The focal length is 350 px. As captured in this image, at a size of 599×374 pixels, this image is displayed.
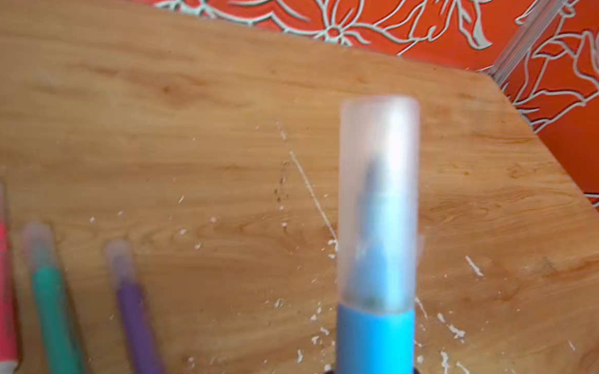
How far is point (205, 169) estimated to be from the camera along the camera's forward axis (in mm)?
366

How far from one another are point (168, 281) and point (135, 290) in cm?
2.5

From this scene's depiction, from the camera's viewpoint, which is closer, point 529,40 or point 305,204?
point 305,204

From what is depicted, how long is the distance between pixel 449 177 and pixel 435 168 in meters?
0.024

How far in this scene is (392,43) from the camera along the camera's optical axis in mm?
674

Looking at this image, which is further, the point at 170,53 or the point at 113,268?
the point at 170,53

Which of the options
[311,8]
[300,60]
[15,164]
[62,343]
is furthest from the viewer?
[311,8]

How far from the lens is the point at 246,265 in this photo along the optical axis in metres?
0.314

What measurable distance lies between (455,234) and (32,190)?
0.413 m

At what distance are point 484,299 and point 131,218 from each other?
0.358 meters

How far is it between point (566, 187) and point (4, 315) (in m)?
0.738

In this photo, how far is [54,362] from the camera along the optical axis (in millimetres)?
235

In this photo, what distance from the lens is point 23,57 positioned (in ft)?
1.277

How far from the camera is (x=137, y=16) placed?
0.482 m

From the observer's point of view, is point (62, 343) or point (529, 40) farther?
point (529, 40)

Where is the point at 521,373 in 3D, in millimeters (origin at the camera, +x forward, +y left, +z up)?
(315, -224, -177)

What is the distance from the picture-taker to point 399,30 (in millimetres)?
657

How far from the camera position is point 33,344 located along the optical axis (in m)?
0.248

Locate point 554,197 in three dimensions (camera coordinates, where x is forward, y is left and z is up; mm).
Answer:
(530, -439, -17)

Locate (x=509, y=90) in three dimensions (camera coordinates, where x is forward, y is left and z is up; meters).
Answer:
(0.791, -0.525, 0.228)

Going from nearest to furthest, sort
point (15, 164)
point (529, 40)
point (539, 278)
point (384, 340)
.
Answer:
point (384, 340) → point (15, 164) → point (539, 278) → point (529, 40)

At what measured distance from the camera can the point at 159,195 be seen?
1.100ft

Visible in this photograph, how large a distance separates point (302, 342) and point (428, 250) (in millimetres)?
180
